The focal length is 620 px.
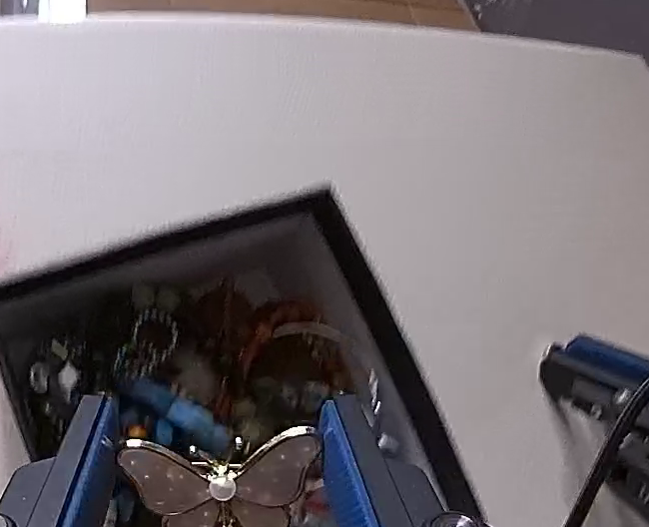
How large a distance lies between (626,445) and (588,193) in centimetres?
16.5

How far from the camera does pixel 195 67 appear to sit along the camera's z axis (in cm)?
25.4

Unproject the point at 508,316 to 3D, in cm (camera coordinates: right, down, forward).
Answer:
(8.2, 2.3, 26.3)

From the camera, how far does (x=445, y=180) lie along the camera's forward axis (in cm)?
27.9

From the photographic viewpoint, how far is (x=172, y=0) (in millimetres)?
845

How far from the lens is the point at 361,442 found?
111 millimetres

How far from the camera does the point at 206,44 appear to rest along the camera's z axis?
0.857 ft

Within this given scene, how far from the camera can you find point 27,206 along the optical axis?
20.3 centimetres

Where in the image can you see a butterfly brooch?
(218, 483)

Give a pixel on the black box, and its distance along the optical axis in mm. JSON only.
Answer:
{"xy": [347, 250], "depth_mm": 181}

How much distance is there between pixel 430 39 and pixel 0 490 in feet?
0.964

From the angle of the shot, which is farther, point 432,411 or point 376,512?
point 432,411

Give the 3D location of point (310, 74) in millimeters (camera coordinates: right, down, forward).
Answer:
(-5, -87, 275)

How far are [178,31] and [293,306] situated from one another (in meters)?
0.145

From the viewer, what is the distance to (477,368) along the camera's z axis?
24.7 cm

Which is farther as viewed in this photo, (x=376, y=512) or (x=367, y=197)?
(x=367, y=197)

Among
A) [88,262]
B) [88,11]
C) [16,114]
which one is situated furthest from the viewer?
[88,11]

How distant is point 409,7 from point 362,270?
3.152 feet

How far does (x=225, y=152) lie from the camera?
24.2 cm
